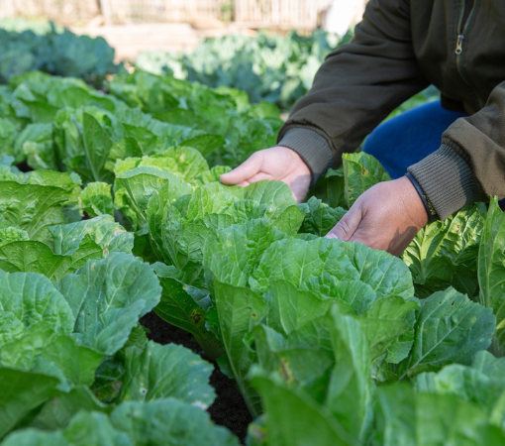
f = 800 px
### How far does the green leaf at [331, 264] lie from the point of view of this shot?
104.1 centimetres

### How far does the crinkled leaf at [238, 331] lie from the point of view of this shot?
98.8 centimetres

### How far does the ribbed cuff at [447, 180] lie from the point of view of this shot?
116.4 centimetres

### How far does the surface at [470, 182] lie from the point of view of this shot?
117.4 centimetres

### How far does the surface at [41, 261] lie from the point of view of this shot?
113.5 centimetres

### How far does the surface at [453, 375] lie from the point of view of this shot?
87.2 centimetres

